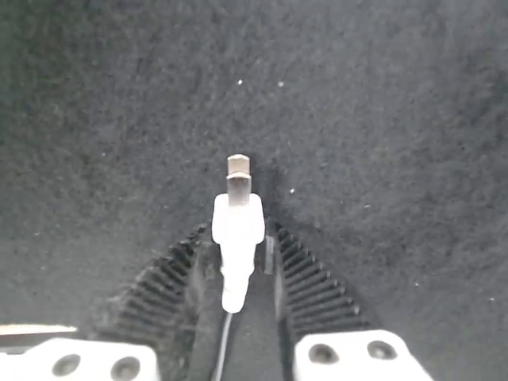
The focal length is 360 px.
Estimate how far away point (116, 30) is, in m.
0.095
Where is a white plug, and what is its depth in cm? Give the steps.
Location: (239, 220)
Edges: (212, 234), (263, 234)
Apparent size = 263 - 212 = 51 px
True size ≈ 1.6 cm
Distance = focal length · true size / apparent size = 360 · 1.6 / 51 = 11.3 cm
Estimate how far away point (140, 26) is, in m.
0.095
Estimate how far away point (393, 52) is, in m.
0.098
